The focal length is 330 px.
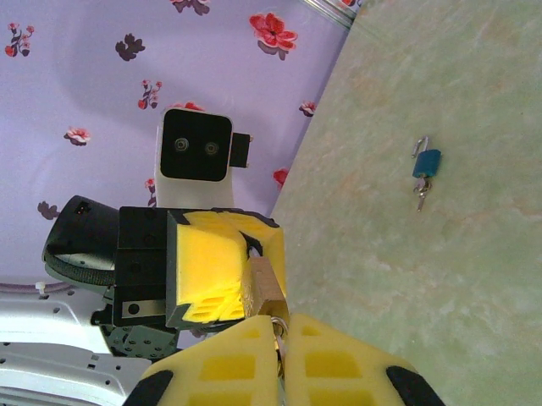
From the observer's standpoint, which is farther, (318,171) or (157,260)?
(318,171)

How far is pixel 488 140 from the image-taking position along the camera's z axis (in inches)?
10.73

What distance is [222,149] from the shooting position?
204 millimetres

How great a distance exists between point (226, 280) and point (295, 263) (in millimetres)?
385

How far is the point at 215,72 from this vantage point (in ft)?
2.382

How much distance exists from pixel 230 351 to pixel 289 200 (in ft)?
1.867

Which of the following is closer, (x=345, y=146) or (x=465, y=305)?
(x=465, y=305)

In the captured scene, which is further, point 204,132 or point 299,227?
point 299,227

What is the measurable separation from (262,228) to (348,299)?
0.779ft

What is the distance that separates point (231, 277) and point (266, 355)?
0.204ft

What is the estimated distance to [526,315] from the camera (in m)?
0.198

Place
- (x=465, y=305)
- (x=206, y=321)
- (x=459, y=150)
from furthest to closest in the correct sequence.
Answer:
(x=459, y=150) > (x=465, y=305) > (x=206, y=321)

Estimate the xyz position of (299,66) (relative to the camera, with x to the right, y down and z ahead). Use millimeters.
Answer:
(62, -325, 778)

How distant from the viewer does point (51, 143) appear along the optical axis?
652 millimetres

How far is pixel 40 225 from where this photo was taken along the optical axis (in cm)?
66.1

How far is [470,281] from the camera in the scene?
0.238m

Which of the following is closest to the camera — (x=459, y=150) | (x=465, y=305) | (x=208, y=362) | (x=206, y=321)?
(x=208, y=362)

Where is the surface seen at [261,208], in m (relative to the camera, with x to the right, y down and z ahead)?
(-0.029, 0.012, 0.787)

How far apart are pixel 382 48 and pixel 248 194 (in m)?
0.410

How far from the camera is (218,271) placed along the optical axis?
130mm

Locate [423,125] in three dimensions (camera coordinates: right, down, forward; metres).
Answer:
(0.164, -0.085, 0.357)

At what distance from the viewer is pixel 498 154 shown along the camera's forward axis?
259 mm

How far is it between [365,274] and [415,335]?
0.092 m
